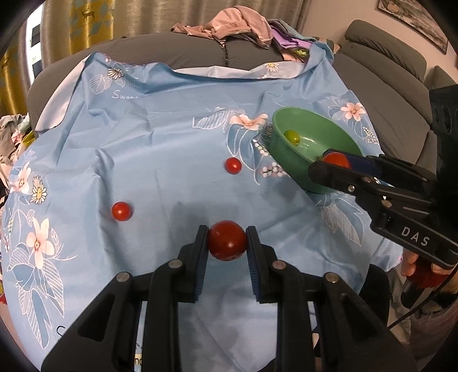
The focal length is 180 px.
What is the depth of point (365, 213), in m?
0.273
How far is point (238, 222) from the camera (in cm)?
24.3
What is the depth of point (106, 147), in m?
0.258
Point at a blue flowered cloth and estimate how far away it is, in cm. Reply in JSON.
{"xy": [160, 137], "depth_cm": 30.6}
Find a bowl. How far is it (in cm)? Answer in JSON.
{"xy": [315, 126], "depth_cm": 37.0}
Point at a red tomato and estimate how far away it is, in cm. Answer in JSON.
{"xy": [227, 240], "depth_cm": 10.4}
